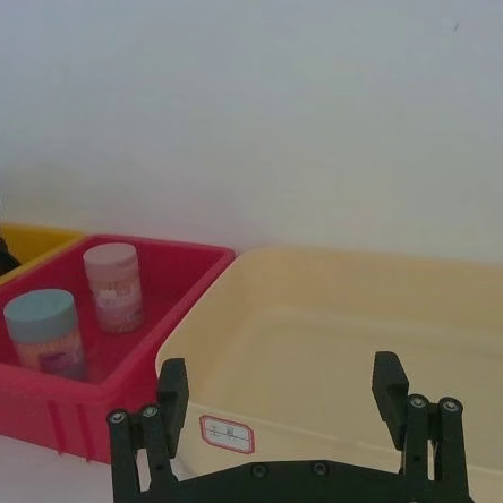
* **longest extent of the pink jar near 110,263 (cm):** 8.7
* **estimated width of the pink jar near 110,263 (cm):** 4.3
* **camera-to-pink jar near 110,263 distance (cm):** 40.7
